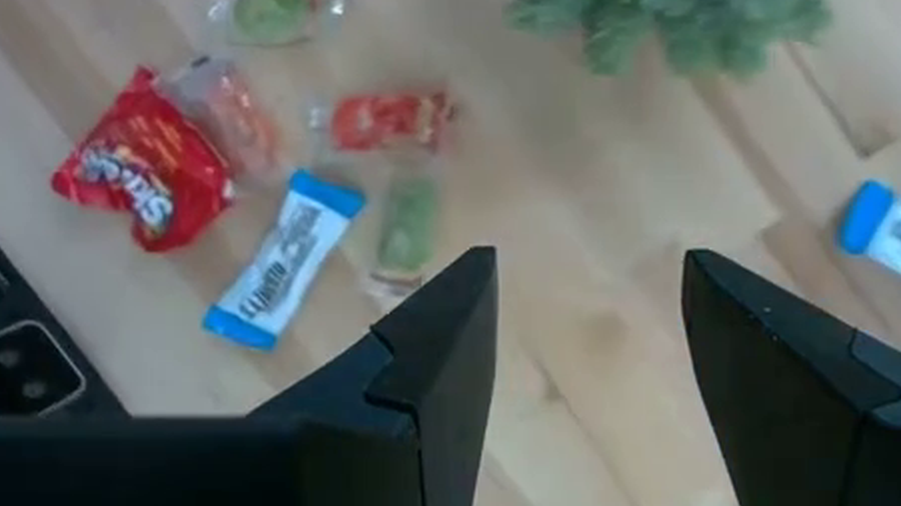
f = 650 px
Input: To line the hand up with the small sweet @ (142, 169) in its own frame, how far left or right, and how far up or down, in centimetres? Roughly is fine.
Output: 19 centimetres to the left and 5 centimetres down.
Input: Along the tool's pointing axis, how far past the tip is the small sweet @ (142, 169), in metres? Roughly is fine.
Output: 0.18 metres.
